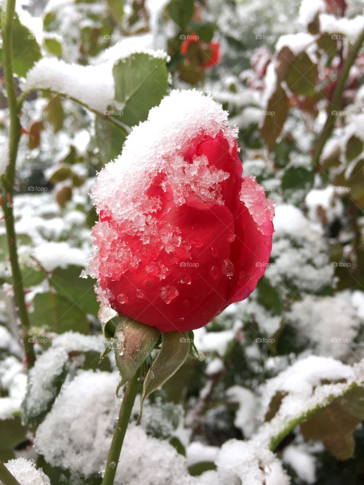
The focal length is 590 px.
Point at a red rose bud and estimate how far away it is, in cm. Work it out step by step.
Location: (179, 218)
Edge pixels: (170, 330), (191, 90)
Size in the image = √((191 - 170)² + (330 - 90)²) = 241 px
Real size ≈ 4.7 cm
Distance = focal length · real size / size in the image = 590 · 4.7 / 241 = 11.5 cm
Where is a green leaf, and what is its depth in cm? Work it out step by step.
Location: (166, 362)
Edge pixels: (140, 404), (185, 332)
Size in the image = √((185 - 140)² + (404 - 332)²) = 85 px
Real size ≈ 1.7 cm
Distance = focal length · real size / size in the image = 590 · 1.7 / 85 = 11.8 cm
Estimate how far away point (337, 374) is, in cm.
17.3
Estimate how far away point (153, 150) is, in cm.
11.7
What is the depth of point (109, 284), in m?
0.12
